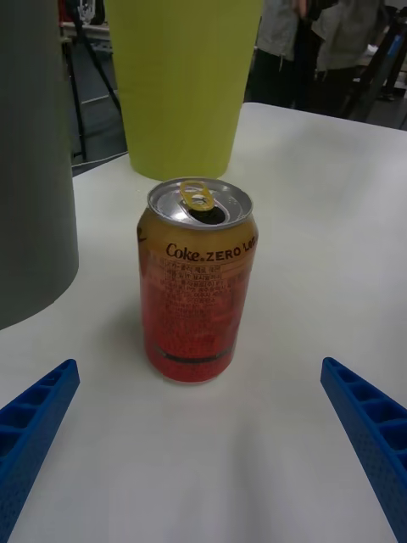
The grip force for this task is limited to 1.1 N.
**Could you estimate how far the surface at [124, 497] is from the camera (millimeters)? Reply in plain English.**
In this image, the depth of the surface at [124, 497] is roughly 179 millimetres.

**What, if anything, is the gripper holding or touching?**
The gripper is not holding or touching anything.

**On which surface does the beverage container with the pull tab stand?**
It stands on the white table.

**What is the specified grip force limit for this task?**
1.1 N

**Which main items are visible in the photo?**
A Coke Zero can, a gray cylindrical object, a yellow-green container, a white table and blue gripper fingers

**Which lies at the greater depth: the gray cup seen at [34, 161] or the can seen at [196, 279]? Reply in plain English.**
Looking at the gray cup seen at [34, 161] and the can seen at [196, 279], the one further back is the gray cup.

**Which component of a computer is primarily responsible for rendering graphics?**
The graphics processing unit (GPU)

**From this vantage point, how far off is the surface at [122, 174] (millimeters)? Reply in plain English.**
The camera sees the surface at [122, 174] at a depth of 497 millimetres.

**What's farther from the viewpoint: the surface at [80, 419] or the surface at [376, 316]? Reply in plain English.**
In terms of distance to the camera, between the surface at [80, 419] and the surface at [376, 316] the larger belongs to the surface at [376, 316].

